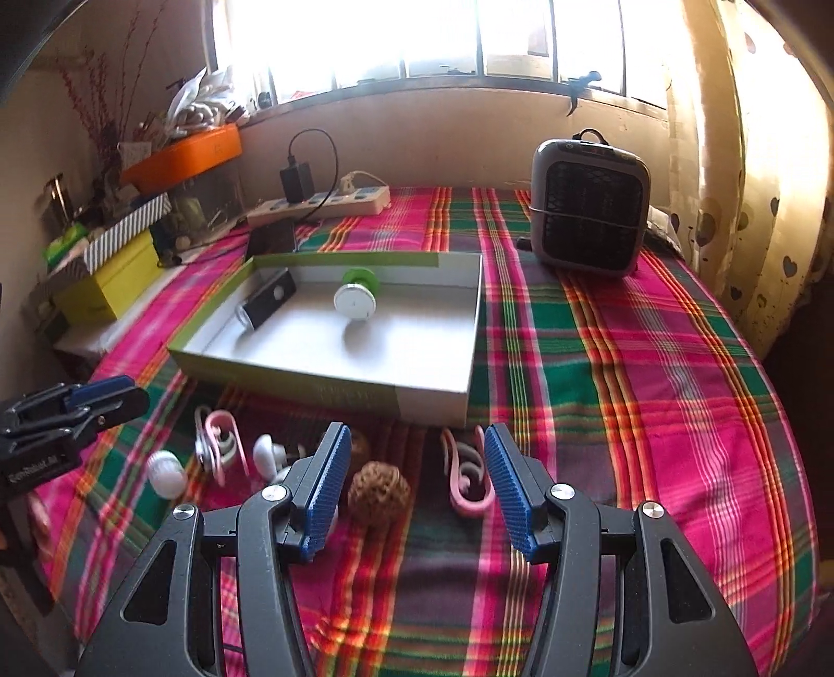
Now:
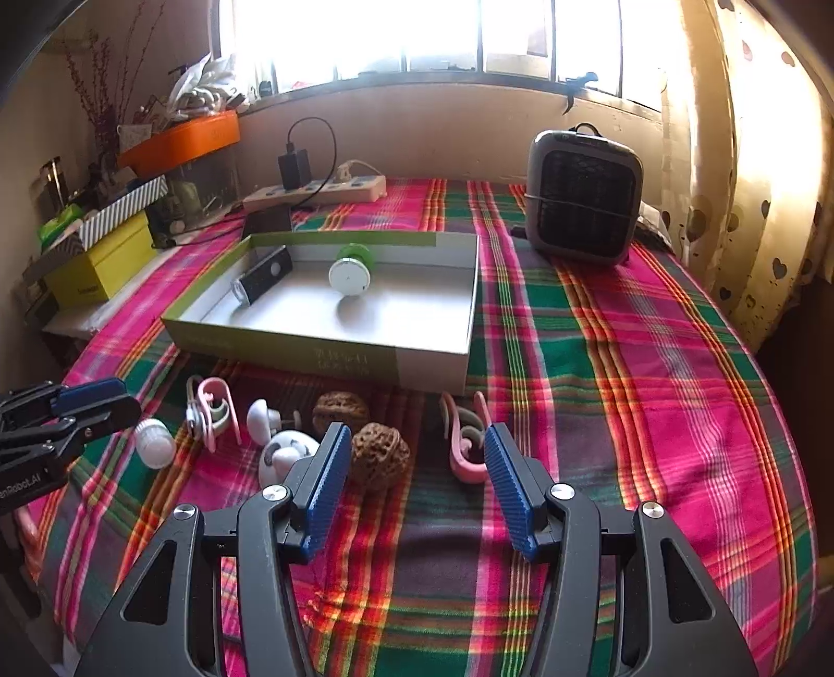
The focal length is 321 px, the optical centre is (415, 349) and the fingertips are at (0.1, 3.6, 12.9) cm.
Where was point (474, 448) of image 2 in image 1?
[473, 484]
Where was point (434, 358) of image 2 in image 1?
[435, 395]
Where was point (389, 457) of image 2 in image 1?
[389, 496]
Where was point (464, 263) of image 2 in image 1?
[467, 283]
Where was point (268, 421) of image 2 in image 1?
[273, 456]
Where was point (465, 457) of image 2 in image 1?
[463, 495]
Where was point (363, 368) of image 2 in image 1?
[365, 404]
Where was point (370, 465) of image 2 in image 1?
[371, 505]
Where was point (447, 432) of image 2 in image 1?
[446, 469]
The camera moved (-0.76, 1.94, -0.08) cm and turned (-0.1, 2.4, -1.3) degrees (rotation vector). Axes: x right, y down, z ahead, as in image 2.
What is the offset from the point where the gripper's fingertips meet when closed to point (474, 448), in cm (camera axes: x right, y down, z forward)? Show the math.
Same point in image 1: (473, 484)
Lens distortion: too large to triangulate
Depth by eye ≈ 15.2 cm
Right of the camera ≈ 3.0 cm
Down from the camera ≈ 4.9 cm
Offset = (right, down, depth) - fingertips = (3.0, 4.9, 15.2) - (0.1, 3.6, 12.9) = (2.9, 1.3, 2.3) cm
Between the fingers? no
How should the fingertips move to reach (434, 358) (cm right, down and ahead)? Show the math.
Same point in image 1: (435, 395)
Lens distortion: small
Without the rotation = (435, 395) rotated by (0.1, -2.4, 1.3) degrees = (420, 395)
Disparity in y = 395 - 358 = 37 px
Pixels from centre = 395 - 349 = 46 px
Depth = (focal length · move down - pixels from centre · move ahead) / disparity = (321 · 1.94 - 46 · (-0.08)) / 37 = (622.74 - (-3.68)) / 37 = 626.42 / 37 = 16.9 cm
Right of the camera = (x - centre x) · depth / focal length = (434 - 415) · 16.9 / 321 = 1.0 cm
Down from the camera = (y - centre y) · depth / focal length = (358 - 349) · 16.9 / 321 = 0.5 cm
Offset = (right, down, depth) - fingertips = (1.0, 0.5, 16.9) - (0.1, 3.6, 12.9) = (0.9, -3.1, 4.0) cm
Between the fingers? no
